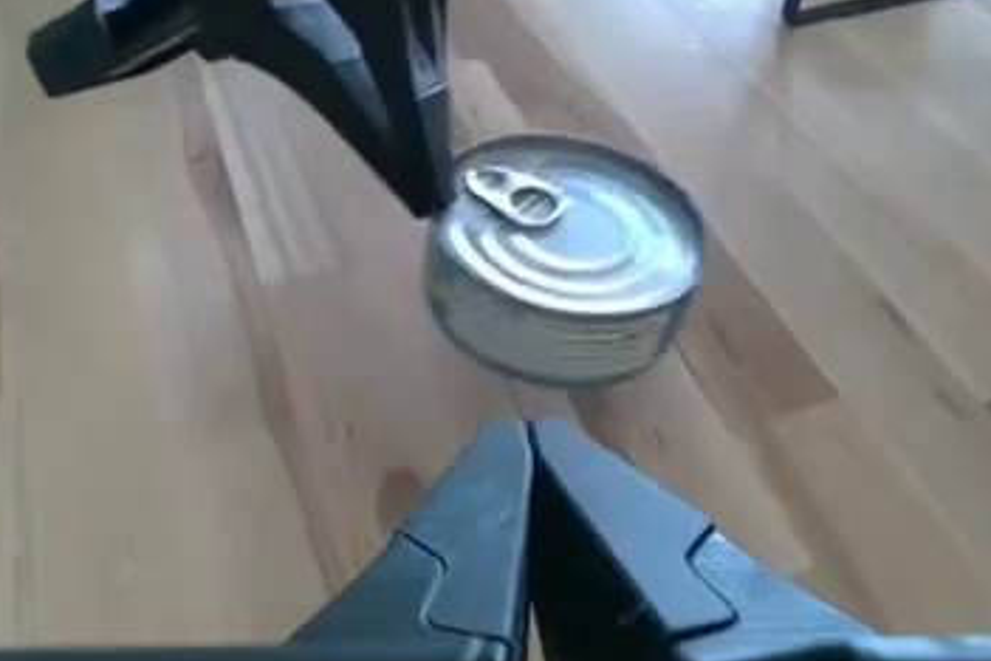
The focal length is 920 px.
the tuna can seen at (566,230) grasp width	3.0in
